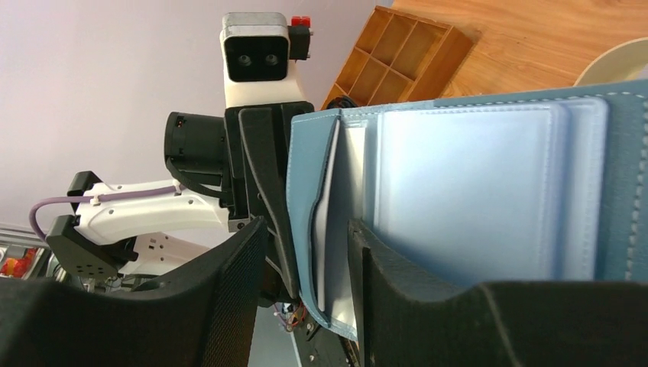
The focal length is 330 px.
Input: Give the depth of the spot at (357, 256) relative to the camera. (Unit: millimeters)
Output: 106
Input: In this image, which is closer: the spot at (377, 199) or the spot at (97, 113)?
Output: spot at (377, 199)
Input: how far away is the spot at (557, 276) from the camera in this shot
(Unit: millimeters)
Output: 94
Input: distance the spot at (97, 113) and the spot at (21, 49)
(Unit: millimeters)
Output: 152
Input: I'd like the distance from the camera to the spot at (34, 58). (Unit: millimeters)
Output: 598
